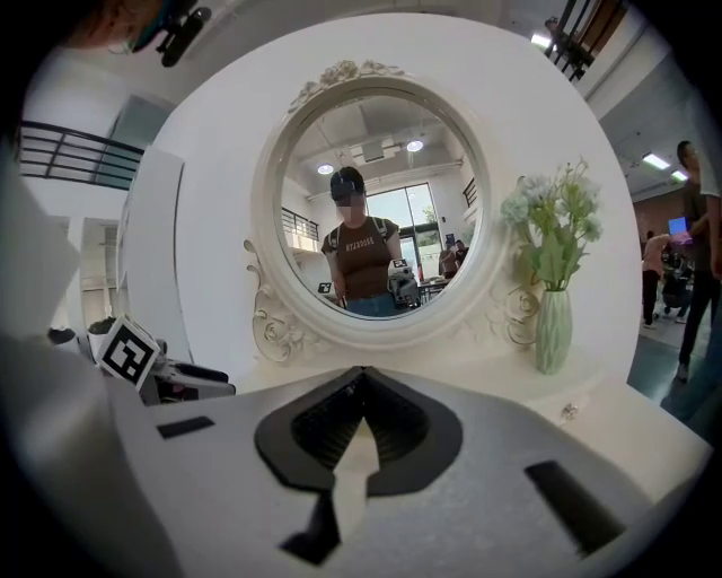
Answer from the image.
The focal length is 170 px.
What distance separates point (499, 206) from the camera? Approximately 22.5 cm.
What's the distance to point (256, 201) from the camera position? Approximately 34.6 cm.
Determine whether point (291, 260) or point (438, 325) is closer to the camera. Point (438, 325).
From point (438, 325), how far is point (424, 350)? Approximately 5.8 cm.
